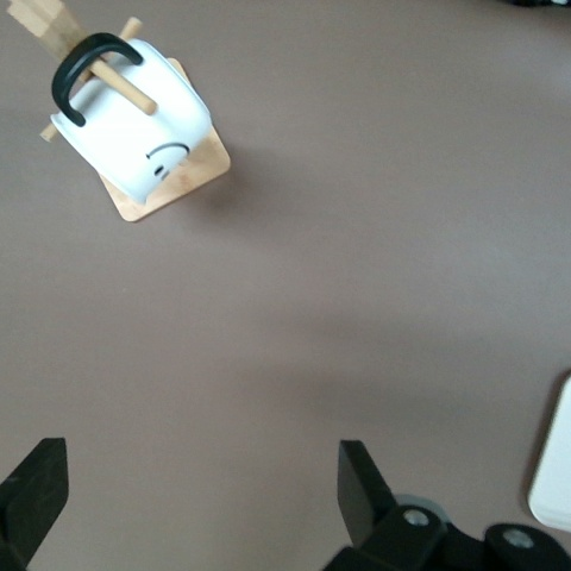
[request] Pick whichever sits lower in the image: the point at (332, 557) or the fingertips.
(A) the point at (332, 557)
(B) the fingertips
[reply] A
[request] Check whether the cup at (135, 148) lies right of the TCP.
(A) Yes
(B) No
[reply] B
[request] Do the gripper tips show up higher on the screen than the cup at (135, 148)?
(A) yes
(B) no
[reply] B
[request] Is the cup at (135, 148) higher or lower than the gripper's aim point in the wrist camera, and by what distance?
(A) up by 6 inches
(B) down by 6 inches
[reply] A
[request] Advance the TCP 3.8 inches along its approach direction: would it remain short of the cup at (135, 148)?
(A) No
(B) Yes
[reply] B
